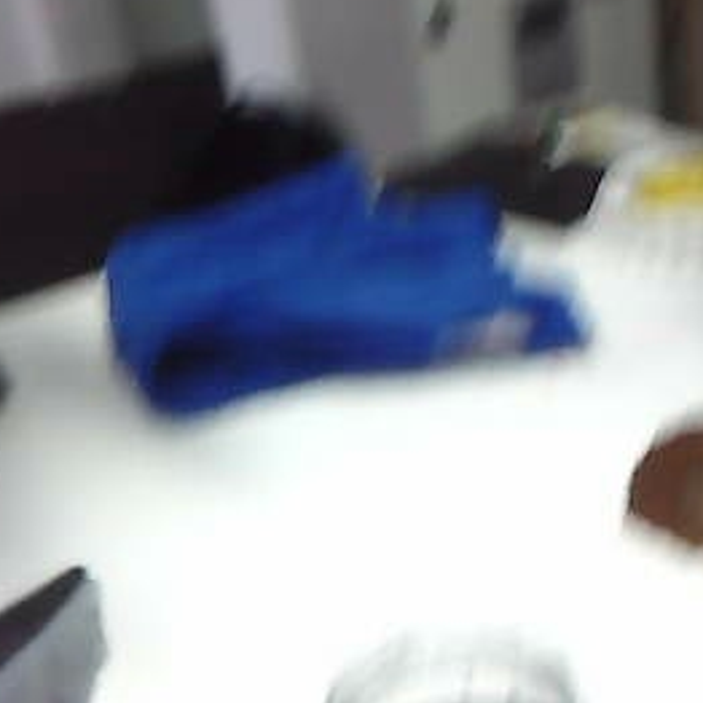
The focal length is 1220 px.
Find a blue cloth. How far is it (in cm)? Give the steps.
Pixel: (323, 288)
Edges: (109, 313), (500, 245)
Apparent span = √((500 − 109)² + (313 − 245)²) = 397 px
Real span ≈ 19.3 cm
Distance from the camera = focal length × real span / apparent span = 1220 × 19.3 / 397 = 59.3 cm
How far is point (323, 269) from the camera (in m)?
0.603
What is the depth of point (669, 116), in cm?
207.8
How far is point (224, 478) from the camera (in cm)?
49.2
